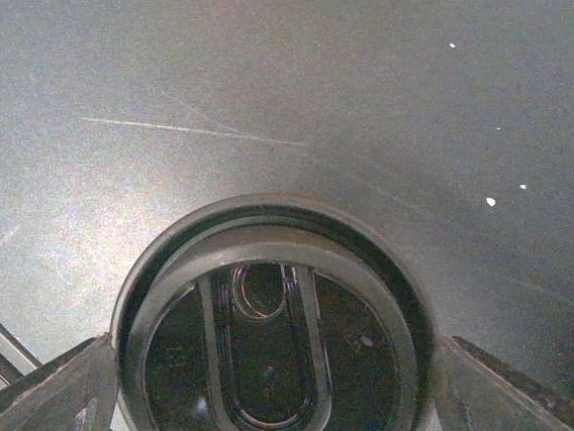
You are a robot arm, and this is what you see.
Q: What's the vertical misalignment between the gripper heading and the black lid at pixel (272, 330), seen in the wrist cam in centimeters?
A: 0.7 up
Q: At what distance from the camera does the black lid at pixel (272, 330) appear in centimeters?
A: 9.5
